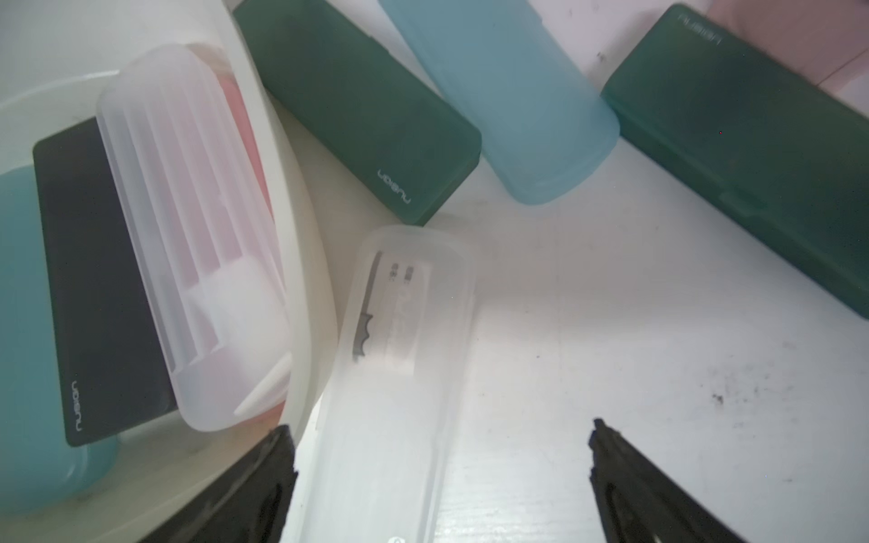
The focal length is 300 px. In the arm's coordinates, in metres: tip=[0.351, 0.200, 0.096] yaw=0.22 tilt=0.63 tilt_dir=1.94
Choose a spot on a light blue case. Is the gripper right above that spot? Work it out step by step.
Light blue case: at (499, 69)
Where the gripper would land: (452, 385)
Gap right in the image: about 0.031 m
Gap up in the image: about 0.186 m
Image right, in the arm's axes = (cos(yaw), sin(yaw)) = (cos(0.22), sin(0.22)) = (0.976, 0.218)
Image up, in the arm's axes = (-sin(yaw), cos(yaw)) = (-0.218, 0.976)
Move = gap right * image right + gap up * image up = 0.031 * (0.976, 0.218) + 0.186 * (-0.218, 0.976) = (-0.010, 0.188) m
New position = tip + move = (0.351, 0.200) + (-0.010, 0.188) = (0.341, 0.388) m
Distance to move = sqrt((-0.010)^2 + 0.188^2) = 0.188 m
Lined up (within 0.02 m)? 0.188 >= 0.02, so no
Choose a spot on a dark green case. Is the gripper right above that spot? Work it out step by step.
Dark green case: at (761, 142)
Where the gripper would land: (452, 385)
Gap right in the image: about 0.171 m
Gap up in the image: about 0.128 m
Image right, in the arm's axes = (cos(yaw), sin(yaw)) = (cos(0.22), sin(0.22)) = (0.976, 0.218)
Image up, in the arm's axes = (-sin(yaw), cos(yaw)) = (-0.218, 0.976)
Move = gap right * image right + gap up * image up = 0.171 * (0.976, 0.218) + 0.128 * (-0.218, 0.976) = (0.139, 0.162) m
New position = tip + move = (0.351, 0.200) + (0.139, 0.162) = (0.490, 0.362) m
Distance to move = sqrt(0.139^2 + 0.162^2) = 0.213 m
Lined up (within 0.02 m)? 0.213 >= 0.02, so no
